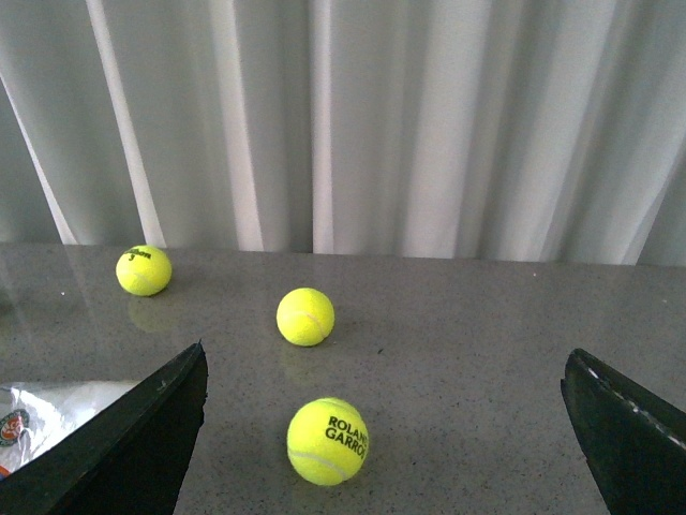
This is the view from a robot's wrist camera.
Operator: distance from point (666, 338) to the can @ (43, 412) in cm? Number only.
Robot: 70.3
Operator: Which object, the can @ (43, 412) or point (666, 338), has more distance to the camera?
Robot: point (666, 338)
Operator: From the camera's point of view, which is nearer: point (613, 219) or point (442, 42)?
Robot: point (442, 42)
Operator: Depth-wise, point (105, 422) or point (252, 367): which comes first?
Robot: point (105, 422)
